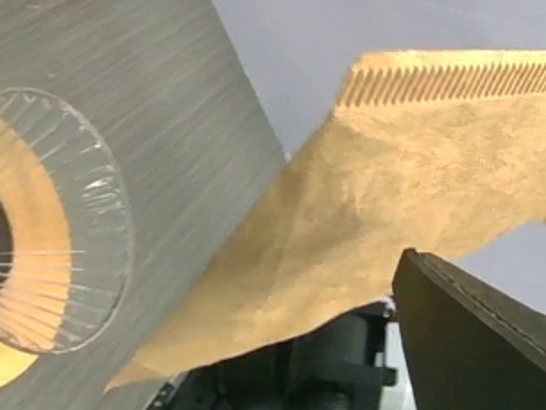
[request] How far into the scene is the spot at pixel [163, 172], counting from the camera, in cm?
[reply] 64.4 cm.
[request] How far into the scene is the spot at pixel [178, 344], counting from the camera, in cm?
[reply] 20.2 cm.
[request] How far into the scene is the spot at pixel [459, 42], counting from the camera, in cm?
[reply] 76.1 cm.
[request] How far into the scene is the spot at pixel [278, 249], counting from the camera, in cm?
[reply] 15.4 cm.
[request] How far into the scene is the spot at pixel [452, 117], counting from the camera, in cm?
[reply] 13.5 cm.
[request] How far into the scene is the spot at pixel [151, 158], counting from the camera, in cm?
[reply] 63.3 cm.
